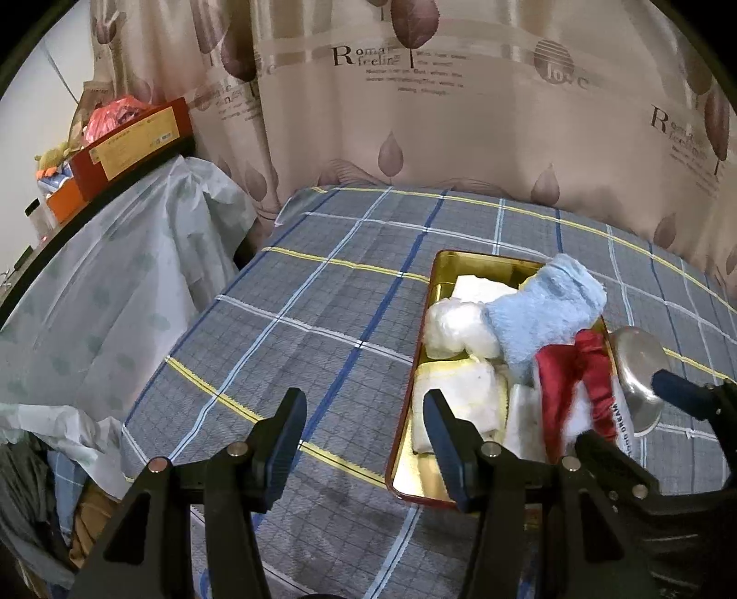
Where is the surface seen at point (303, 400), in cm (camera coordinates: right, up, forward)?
(-2.5, -3.5, 11.2)

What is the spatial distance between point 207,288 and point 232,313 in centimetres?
49.4

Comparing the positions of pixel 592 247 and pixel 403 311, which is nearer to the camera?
pixel 403 311

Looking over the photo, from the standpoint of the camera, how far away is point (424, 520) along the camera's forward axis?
157 mm

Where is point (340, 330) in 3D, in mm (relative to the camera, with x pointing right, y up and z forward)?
(-24, -13, 282)

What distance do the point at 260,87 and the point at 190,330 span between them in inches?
15.92

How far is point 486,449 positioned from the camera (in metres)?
0.07

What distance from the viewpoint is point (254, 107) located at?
370 millimetres

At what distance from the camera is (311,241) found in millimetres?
402

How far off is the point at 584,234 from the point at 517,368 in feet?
1.16

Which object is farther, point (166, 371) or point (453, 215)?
point (453, 215)

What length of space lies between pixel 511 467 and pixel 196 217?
2.605 feet

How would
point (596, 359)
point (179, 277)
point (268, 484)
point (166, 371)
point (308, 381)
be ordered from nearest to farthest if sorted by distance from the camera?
1. point (268, 484)
2. point (596, 359)
3. point (308, 381)
4. point (166, 371)
5. point (179, 277)

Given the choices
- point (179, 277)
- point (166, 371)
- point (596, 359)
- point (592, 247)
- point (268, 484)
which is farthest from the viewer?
point (179, 277)

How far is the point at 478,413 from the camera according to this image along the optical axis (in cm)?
17.3

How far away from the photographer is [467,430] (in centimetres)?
8.6

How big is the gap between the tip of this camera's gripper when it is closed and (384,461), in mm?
97

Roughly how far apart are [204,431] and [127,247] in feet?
1.83

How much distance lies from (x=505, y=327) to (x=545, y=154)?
361 millimetres

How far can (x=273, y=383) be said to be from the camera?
0.25m

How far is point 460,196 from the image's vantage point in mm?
437

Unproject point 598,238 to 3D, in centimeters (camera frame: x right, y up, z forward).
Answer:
(38.4, 12.8, 33.0)

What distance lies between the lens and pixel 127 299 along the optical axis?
0.51 m

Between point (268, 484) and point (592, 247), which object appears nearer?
point (268, 484)

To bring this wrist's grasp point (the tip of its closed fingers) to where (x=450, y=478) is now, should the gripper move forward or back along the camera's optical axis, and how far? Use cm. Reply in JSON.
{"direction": "back", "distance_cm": 5.6}

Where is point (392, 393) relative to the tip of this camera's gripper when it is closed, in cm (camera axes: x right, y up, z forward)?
(2.4, -2.9, 9.9)

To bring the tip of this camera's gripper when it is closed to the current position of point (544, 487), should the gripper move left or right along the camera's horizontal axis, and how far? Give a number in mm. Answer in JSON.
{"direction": "right", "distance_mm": 52}
